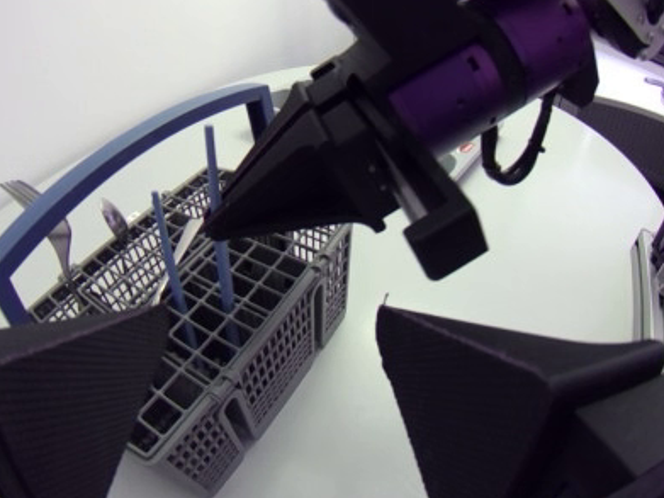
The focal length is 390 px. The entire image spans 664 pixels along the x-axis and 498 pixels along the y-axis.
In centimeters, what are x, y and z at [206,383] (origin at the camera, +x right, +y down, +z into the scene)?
(-6.3, 7.1, 18.3)

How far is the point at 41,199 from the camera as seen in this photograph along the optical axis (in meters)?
0.136

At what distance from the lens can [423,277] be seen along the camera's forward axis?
0.391m

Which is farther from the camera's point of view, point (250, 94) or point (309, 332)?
point (309, 332)

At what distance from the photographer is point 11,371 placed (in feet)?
0.122

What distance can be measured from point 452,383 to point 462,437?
11mm

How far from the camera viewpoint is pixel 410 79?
13.3cm

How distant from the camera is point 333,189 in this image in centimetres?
14.9

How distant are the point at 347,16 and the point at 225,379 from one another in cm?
17.6

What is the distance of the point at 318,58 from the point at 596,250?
104.9cm

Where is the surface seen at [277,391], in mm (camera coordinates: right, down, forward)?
(-36, 102, 260)

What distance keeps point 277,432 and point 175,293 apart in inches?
5.59

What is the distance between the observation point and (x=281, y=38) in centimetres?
97.2

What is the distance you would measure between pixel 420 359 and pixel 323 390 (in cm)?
23.6

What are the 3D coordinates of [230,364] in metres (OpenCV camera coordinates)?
(-0.051, 0.061, 0.189)

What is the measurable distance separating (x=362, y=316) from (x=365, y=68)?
0.257 m

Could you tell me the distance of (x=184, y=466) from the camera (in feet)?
0.593

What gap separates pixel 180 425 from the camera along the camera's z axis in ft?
0.531

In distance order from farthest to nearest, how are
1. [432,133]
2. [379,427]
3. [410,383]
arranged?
[379,427]
[432,133]
[410,383]

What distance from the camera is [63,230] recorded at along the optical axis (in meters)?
0.190

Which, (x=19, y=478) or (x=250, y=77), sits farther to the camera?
(x=250, y=77)

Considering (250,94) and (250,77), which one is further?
(250,77)

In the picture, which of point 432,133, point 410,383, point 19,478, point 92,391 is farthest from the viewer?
point 432,133
